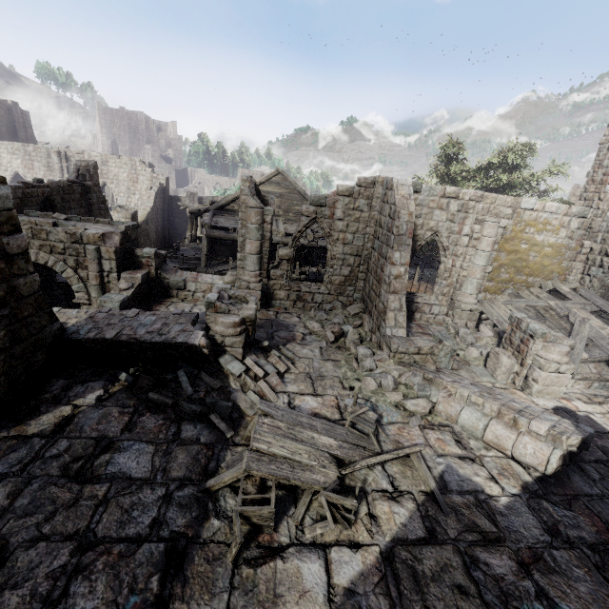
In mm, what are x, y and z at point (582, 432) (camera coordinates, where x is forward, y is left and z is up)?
(6797, -6213, -2857)

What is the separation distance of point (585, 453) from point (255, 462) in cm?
819

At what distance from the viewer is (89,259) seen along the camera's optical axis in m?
11.8

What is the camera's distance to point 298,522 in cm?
503

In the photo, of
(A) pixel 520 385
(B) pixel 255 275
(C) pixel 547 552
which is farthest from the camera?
(B) pixel 255 275

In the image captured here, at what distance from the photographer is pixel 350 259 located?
13523mm

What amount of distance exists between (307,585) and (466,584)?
95.3 inches

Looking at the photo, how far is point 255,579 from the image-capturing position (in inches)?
169

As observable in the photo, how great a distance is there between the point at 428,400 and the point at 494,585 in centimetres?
399

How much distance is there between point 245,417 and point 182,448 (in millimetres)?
1518

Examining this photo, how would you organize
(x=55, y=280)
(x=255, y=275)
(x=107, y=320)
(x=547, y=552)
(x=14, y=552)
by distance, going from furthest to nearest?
1. (x=55, y=280)
2. (x=255, y=275)
3. (x=107, y=320)
4. (x=547, y=552)
5. (x=14, y=552)

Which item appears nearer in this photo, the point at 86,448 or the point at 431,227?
the point at 86,448

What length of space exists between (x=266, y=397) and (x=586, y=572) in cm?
664

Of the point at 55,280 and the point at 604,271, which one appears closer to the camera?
the point at 604,271

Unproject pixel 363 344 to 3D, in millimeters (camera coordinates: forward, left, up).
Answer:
(11117, -2137, -1477)

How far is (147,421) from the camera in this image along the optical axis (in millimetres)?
6766

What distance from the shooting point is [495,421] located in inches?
288

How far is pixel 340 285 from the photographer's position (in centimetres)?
1395

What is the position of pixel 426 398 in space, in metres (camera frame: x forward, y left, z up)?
(8.35, -3.35, -2.57)

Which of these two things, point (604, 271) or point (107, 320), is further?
point (604, 271)

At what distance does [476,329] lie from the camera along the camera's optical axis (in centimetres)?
1365

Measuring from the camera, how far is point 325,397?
27.3 ft

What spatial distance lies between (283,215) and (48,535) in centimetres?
1916
